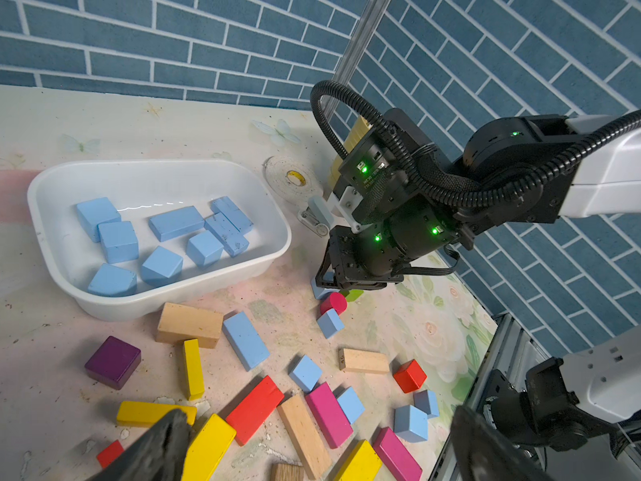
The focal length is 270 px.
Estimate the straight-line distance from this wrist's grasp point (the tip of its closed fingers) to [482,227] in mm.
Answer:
193

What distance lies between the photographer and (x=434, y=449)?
1.160 feet

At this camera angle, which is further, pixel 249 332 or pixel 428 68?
pixel 428 68

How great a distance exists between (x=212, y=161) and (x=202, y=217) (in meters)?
0.075

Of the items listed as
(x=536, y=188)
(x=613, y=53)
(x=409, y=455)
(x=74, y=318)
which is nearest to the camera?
(x=536, y=188)

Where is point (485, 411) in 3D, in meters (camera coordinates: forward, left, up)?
(0.417, -0.264, -0.256)

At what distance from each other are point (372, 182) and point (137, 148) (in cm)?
37.4

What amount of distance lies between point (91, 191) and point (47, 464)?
0.774ft

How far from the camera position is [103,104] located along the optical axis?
1.410 ft

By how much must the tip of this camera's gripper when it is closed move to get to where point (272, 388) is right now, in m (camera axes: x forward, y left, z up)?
(0.194, 0.052, -0.096)

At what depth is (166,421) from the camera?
81mm

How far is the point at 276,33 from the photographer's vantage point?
59.5 centimetres

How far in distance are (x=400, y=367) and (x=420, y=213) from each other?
259 mm

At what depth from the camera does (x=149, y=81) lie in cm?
50.1

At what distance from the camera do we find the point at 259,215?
1.335 feet

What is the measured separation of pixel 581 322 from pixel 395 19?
2.539 ft

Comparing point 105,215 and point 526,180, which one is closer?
point 526,180

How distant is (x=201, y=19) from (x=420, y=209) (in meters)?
0.506

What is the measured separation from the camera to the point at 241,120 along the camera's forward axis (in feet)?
1.916

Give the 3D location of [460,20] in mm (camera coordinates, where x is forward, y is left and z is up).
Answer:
(599, -294, 433)

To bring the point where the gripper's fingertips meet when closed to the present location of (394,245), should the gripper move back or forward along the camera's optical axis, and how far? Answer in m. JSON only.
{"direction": "forward", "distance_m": 0.179}

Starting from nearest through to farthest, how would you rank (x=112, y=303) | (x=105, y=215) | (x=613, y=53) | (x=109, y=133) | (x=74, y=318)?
1. (x=112, y=303)
2. (x=74, y=318)
3. (x=105, y=215)
4. (x=109, y=133)
5. (x=613, y=53)

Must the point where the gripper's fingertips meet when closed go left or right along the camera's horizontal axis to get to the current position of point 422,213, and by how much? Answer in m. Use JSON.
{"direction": "right", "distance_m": 0.090}

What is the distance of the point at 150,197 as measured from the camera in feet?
1.128

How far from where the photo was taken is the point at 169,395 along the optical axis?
0.822 feet

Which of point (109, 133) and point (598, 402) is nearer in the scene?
point (598, 402)

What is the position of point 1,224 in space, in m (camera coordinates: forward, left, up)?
(0.269, 0.321, 0.016)
